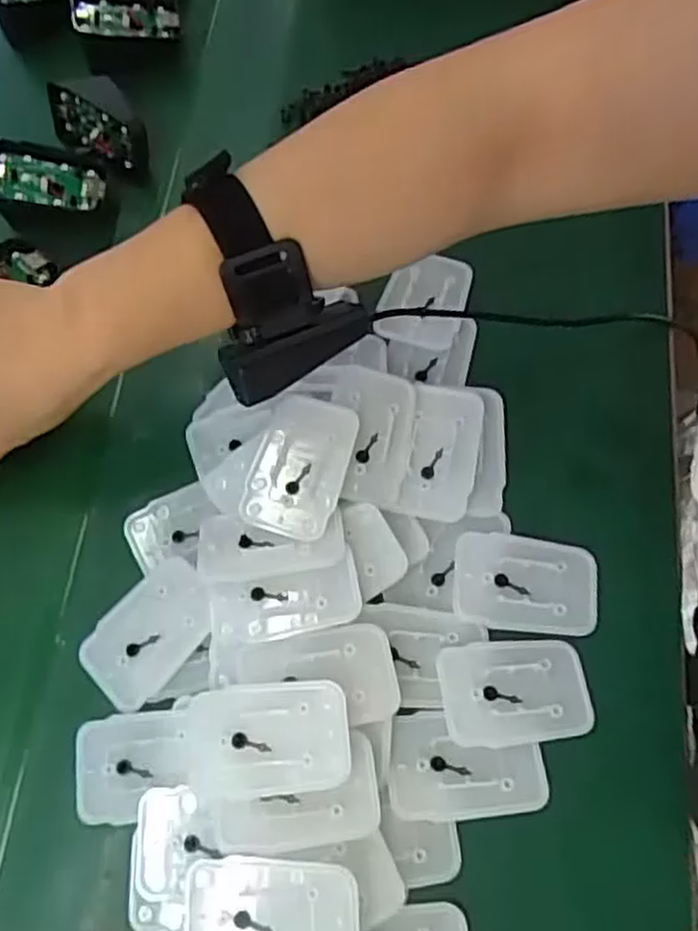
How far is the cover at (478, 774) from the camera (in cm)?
33.5
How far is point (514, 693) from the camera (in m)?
0.341
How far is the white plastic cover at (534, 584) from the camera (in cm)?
36.3
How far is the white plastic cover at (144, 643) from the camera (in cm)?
36.3
